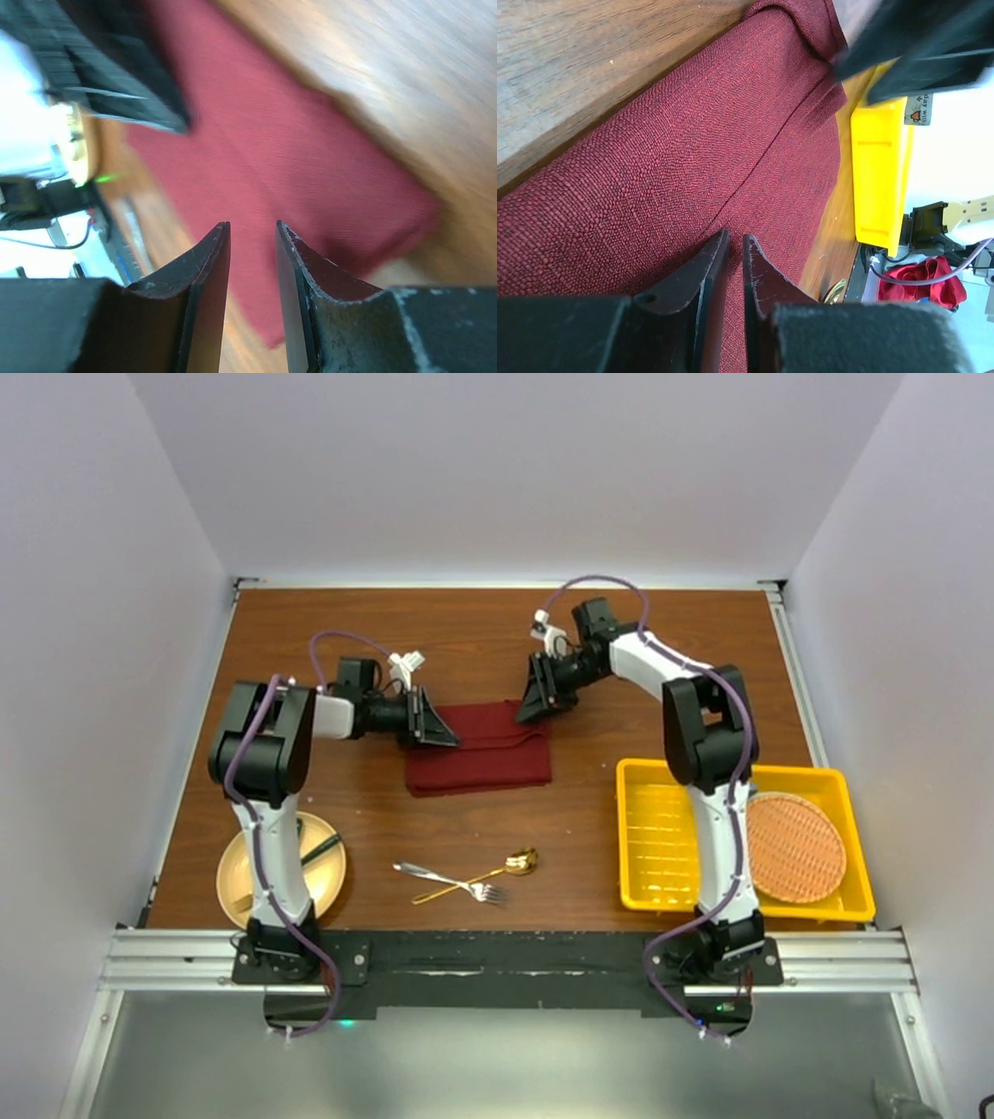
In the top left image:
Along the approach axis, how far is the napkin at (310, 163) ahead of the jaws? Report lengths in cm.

Something like 2.8 centimetres.

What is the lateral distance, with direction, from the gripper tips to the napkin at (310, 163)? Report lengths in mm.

Should be 30 millimetres to the right.

